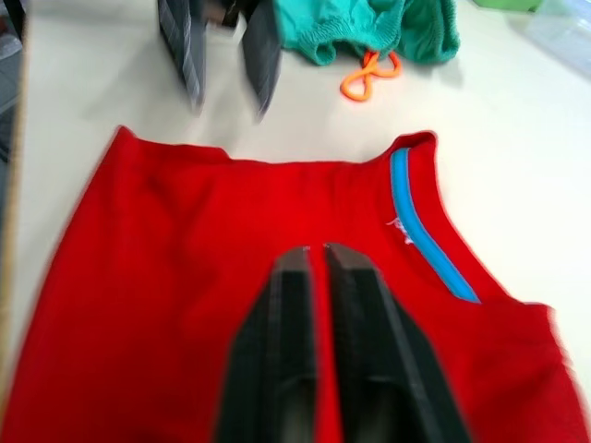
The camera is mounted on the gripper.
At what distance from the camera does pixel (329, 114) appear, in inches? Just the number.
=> 11.2
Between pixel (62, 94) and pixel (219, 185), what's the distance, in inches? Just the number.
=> 5.3
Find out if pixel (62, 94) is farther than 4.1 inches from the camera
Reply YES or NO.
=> YES.
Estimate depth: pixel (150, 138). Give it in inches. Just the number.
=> 8.7
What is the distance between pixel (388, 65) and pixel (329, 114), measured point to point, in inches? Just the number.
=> 4.8
